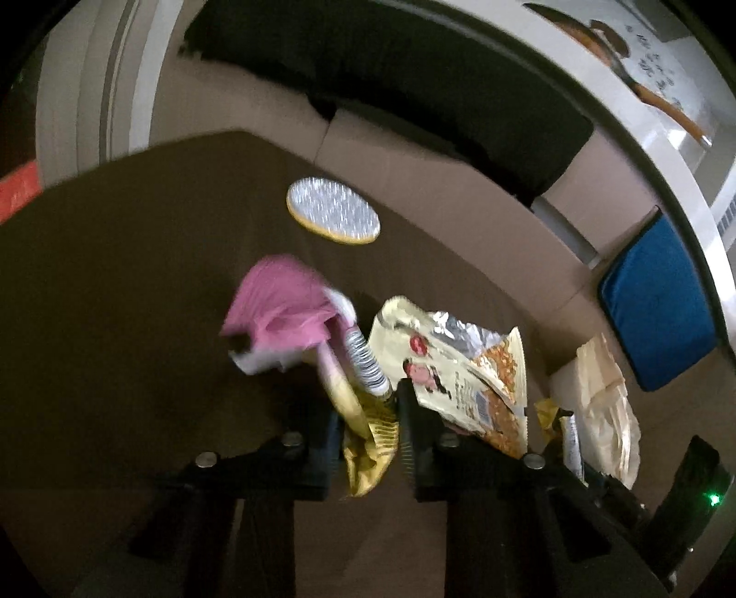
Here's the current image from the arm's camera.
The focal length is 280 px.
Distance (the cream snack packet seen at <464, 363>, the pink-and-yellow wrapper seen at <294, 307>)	158 mm.
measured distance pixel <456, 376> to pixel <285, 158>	358 mm.
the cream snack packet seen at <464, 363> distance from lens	205 mm.
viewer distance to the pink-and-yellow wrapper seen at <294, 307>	87 mm.
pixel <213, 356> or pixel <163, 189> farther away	Pixel <163, 189>.
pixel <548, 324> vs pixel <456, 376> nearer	Pixel <456, 376>.
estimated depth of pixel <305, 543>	101 mm.
